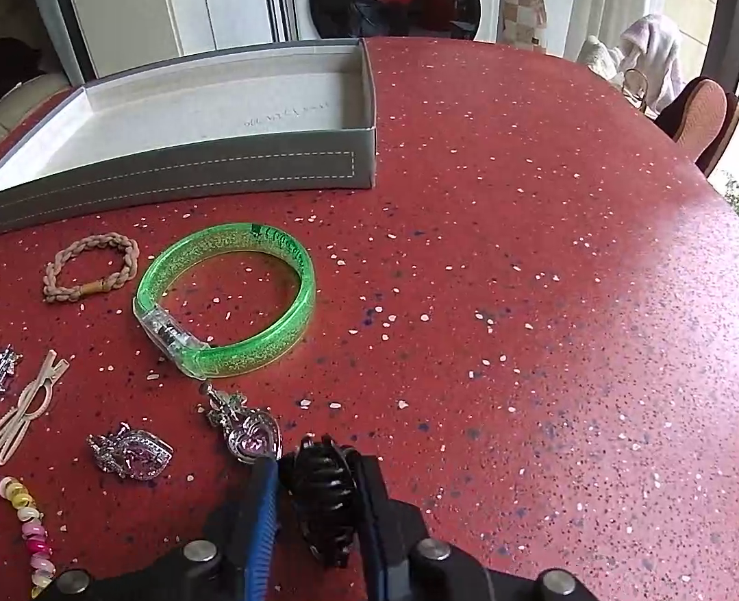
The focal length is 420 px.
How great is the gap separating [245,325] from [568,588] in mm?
143

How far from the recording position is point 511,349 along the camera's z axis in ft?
0.52

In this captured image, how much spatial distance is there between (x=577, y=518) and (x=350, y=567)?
3.04 inches

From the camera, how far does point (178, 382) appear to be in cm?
14.4

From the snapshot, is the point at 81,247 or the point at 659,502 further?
the point at 81,247

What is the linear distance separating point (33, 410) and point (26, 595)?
0.262 ft

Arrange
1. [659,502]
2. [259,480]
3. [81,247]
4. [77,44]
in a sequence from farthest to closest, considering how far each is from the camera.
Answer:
[77,44], [81,247], [659,502], [259,480]

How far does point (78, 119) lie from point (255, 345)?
1.229 feet

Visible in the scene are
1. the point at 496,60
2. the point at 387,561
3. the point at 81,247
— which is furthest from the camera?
the point at 496,60

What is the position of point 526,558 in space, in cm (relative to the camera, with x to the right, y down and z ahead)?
(5.2, 7.7, 10.7)

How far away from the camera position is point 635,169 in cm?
27.1

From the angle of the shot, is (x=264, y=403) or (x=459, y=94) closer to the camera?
(x=264, y=403)

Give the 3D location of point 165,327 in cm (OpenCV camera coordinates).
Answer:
(-7.5, 0.9, 14.2)

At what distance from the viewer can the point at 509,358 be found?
155 millimetres

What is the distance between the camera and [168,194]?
21.7 centimetres

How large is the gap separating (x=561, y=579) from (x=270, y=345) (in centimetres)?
11.6

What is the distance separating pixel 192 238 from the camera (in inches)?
6.91

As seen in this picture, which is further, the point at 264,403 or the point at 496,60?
the point at 496,60

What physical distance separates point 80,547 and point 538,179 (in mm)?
294

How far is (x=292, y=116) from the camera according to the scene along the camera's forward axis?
0.918ft

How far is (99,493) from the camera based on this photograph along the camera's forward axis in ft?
0.37

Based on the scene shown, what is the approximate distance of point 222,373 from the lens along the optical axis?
5.64 inches

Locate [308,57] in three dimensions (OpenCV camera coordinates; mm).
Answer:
(-47, -228, 342)
